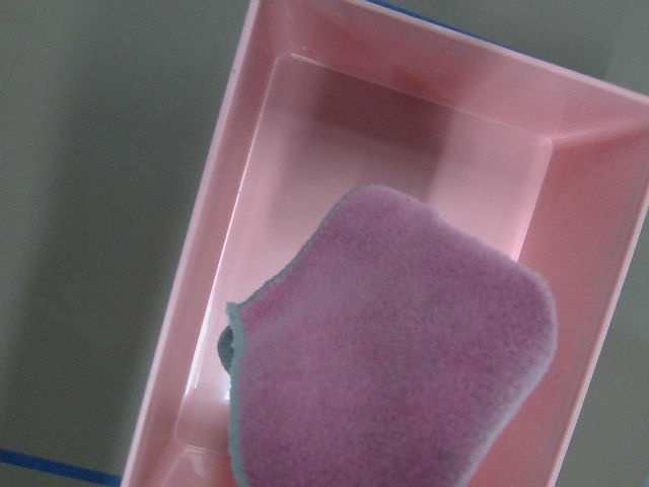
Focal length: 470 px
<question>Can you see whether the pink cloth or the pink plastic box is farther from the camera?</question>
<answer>pink plastic box</answer>
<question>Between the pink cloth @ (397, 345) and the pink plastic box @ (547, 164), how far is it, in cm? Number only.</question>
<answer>29.0</answer>
